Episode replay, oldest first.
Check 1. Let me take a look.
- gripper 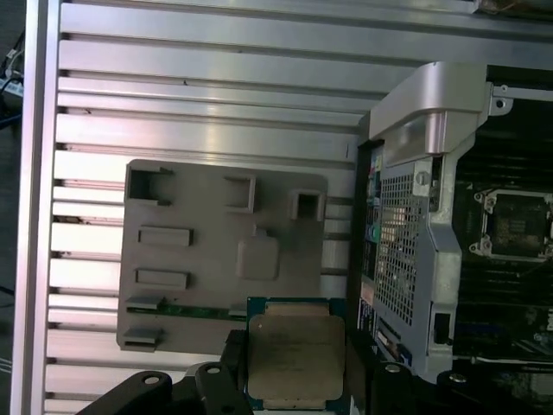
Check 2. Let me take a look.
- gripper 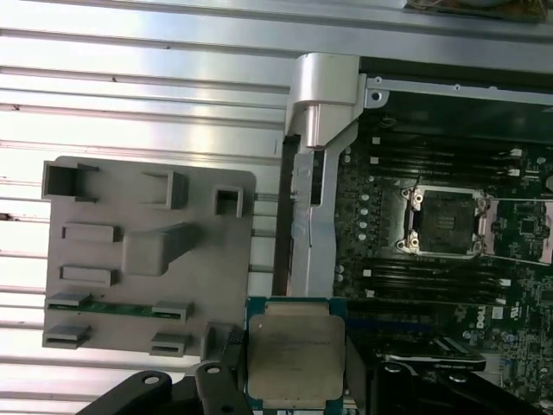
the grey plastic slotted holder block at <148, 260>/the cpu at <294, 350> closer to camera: The cpu
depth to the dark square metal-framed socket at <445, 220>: 14.4 in
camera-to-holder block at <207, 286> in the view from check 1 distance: 14.7 in
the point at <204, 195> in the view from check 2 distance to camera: 14.7 in
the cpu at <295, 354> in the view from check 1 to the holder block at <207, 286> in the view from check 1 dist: 9.4 in
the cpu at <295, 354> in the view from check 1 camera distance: 5.9 in
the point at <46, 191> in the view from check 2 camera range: 13.0 in
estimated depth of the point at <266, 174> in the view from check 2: 14.9 in
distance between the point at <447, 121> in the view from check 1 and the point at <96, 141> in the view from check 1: 13.5 in
